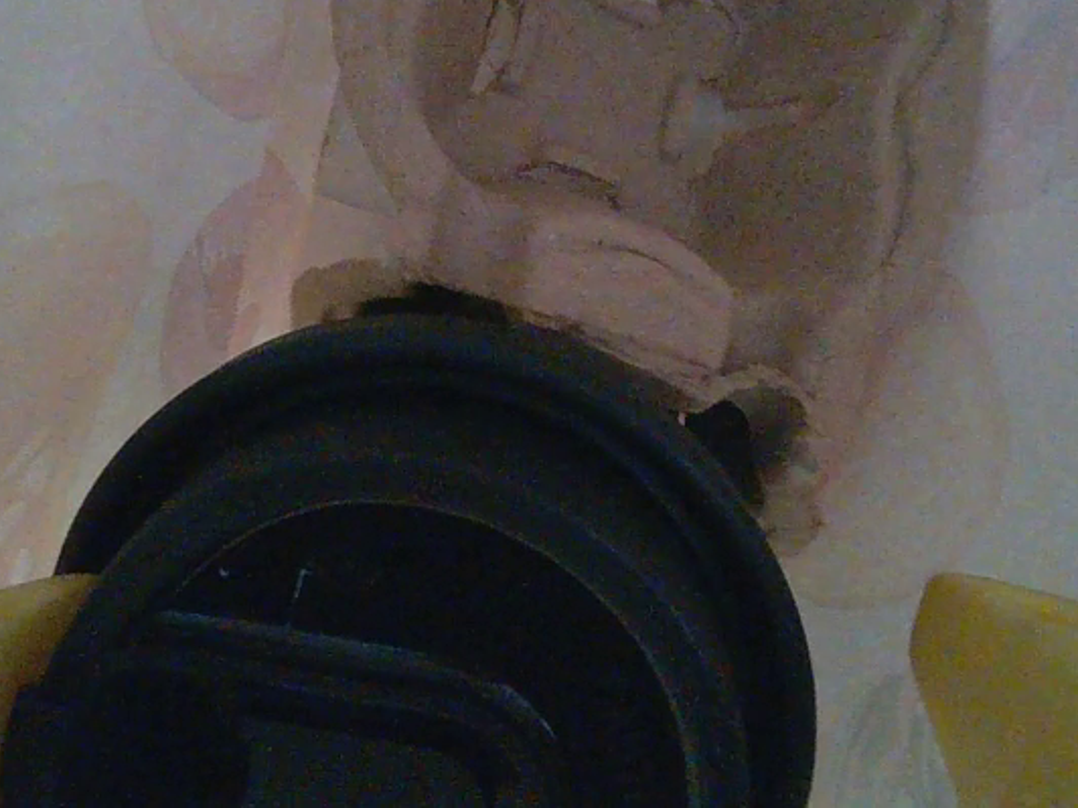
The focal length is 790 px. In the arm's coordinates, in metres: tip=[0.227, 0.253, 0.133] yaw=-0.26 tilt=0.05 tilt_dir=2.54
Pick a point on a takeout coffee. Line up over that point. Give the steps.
Takeout coffee: pixel (408, 588)
Spot straight below the gripper: (517, 613)
Offset right in the image ≈ -0.011 m
Offset up in the image ≈ 0.011 m
Image right, in the arm's axes = (cos(yaw), sin(yaw)) = (cos(-0.26), sin(-0.26)) = (0.966, -0.257)
Image up, in the arm's axes = (-sin(yaw), cos(yaw)) = (0.257, 0.966)
Move = offset right × image right + offset up × image up = -0.011 × (0.966, -0.257) + 0.011 × (0.257, 0.966) = (-0.008, 0.013) m
Target = tip + move = (0.227, 0.253) + (-0.008, 0.013) = (0.219, 0.266) m
Length of the move = √((-0.008)² + 0.013²) = 0.015 m
Lined up already (within 0.02 m)? 0.015 < 0.02, so yes
